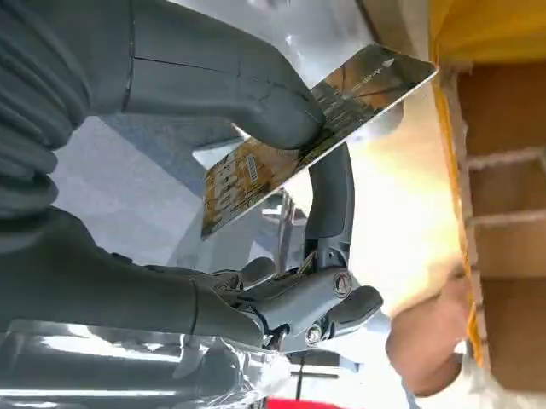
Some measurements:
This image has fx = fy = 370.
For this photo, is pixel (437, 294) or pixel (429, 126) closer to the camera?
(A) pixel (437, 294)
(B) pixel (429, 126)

B

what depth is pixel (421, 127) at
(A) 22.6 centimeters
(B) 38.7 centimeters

A

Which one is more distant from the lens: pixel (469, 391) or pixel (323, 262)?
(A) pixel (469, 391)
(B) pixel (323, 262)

A

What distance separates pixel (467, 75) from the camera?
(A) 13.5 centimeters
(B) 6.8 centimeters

A

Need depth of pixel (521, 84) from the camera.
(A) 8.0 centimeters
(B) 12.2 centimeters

B

